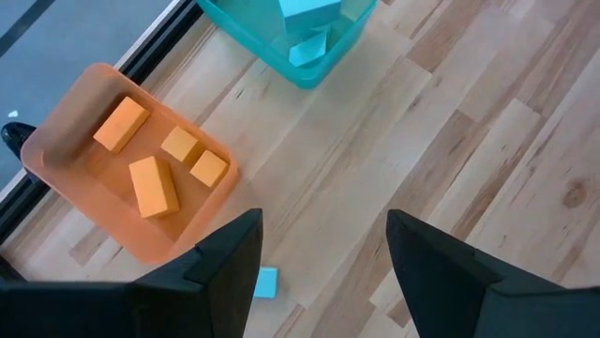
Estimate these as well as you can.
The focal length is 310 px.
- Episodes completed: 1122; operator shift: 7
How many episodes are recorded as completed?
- 1122 episodes
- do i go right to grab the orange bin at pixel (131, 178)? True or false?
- False
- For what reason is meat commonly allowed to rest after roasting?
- Resting allows the meat to retain more of its juices when it is carved.
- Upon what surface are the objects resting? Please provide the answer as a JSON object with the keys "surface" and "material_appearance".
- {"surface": "flat tabletop or floor-like surface", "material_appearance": "light brown wood planks"}
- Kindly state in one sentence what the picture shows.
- The picture shows a black gripper above a wooden surface with an orange bin of orange blocks, a teal bin of blue blocks, and a loose blue block.
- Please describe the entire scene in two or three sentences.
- An orange bin holding four orange blocks rests on a light wooden surface, and a teal bin containing blue blocks is partly visible at the top. A small blue block lies on the surface near the black gripper fingers at the bottom of the view. A dark edge and a grey area appear at the upper left.
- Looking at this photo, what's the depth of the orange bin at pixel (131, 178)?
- 31.6 cm
